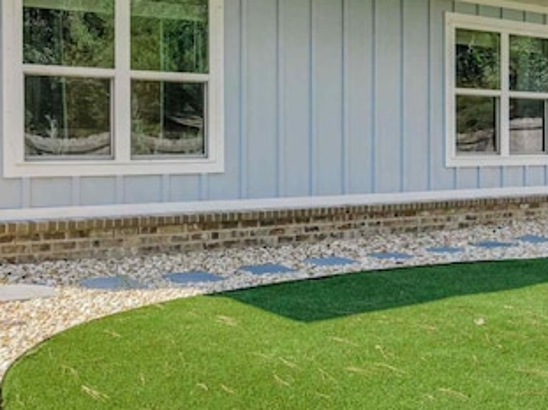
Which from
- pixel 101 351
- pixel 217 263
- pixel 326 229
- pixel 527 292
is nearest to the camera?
pixel 101 351

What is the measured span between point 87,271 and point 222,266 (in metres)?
1.07

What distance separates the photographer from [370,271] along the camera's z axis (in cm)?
547

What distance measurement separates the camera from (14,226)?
5340 mm

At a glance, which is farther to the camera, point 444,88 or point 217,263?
point 444,88

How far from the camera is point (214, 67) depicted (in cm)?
628

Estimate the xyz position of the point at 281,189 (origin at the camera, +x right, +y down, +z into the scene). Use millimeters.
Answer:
(62, -159, 6785)

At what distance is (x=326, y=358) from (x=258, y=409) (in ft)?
2.29

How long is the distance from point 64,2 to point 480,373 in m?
4.24

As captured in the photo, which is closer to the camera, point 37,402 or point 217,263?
point 37,402

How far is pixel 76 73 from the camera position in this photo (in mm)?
5605

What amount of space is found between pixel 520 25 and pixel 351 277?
15.5 ft

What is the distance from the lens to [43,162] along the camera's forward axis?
550 centimetres

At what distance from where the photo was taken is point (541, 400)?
2.85 meters

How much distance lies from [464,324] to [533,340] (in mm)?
383

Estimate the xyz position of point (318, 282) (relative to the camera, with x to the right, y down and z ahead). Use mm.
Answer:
(310, 551, 5077)

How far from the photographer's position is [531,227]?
26.4 ft

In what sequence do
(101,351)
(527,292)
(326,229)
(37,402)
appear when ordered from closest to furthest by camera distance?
1. (37,402)
2. (101,351)
3. (527,292)
4. (326,229)

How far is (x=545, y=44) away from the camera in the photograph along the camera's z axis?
28.4ft

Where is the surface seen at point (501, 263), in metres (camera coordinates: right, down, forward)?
(1.87, 0.47, 5.91)

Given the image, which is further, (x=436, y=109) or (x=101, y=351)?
(x=436, y=109)

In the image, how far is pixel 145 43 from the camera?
5.93 m

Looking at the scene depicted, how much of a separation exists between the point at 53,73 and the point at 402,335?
3.51 m
